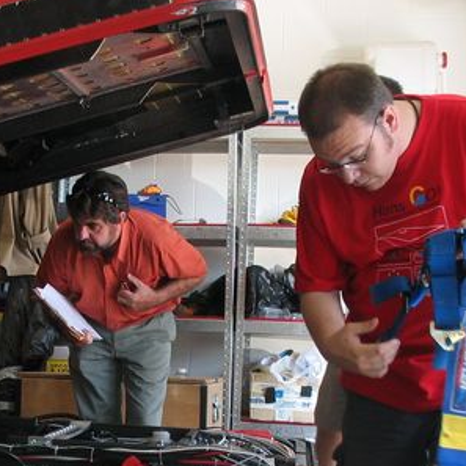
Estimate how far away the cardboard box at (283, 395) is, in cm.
458.6
